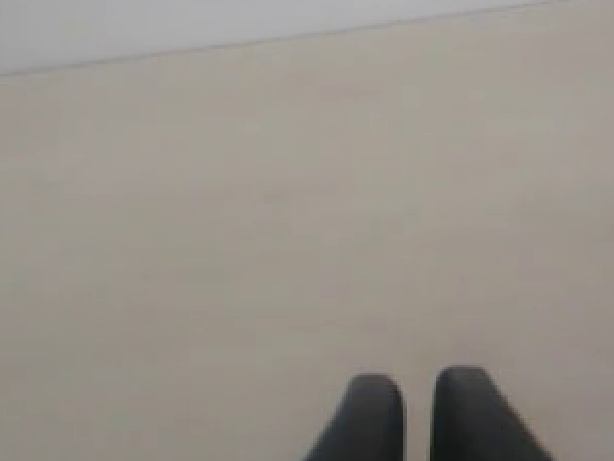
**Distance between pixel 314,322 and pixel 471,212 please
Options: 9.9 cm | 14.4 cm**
9.9 cm

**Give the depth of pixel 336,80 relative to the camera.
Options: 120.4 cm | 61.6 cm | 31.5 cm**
61.6 cm

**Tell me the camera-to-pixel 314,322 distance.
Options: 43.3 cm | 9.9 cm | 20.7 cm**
43.3 cm

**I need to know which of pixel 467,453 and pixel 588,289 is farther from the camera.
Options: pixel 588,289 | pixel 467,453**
pixel 588,289

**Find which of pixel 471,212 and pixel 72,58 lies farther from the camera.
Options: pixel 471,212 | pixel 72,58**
pixel 72,58

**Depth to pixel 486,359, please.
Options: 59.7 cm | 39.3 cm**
39.3 cm

